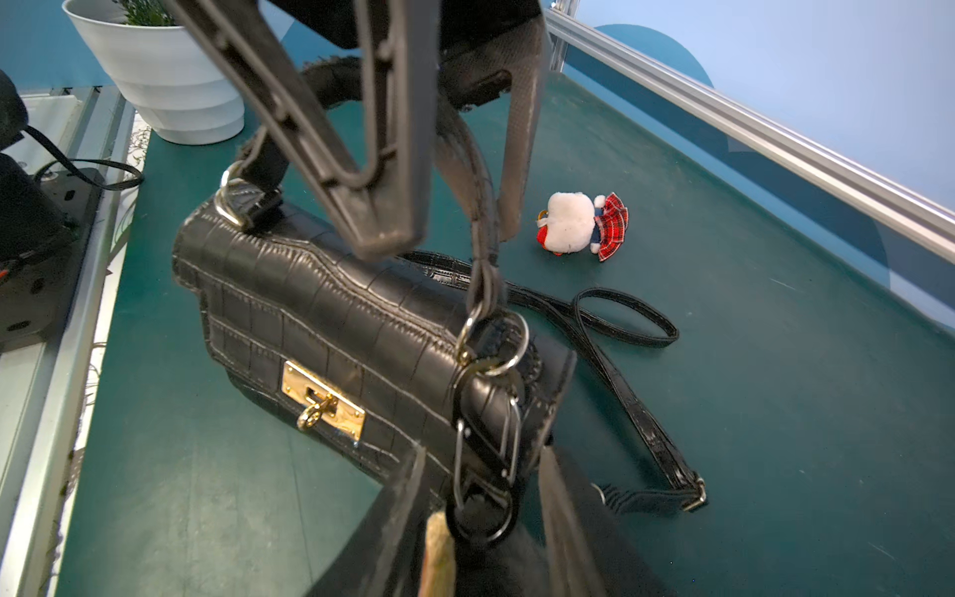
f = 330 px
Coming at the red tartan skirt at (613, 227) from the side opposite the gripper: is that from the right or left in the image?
right

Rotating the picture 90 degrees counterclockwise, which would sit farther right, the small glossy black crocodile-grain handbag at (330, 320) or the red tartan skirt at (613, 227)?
the small glossy black crocodile-grain handbag

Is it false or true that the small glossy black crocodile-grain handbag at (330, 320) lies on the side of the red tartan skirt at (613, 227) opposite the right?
true

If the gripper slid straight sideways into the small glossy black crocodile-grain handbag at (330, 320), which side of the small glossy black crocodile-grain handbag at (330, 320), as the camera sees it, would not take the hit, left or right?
left

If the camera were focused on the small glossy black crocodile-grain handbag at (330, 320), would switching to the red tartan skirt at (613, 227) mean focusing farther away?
yes

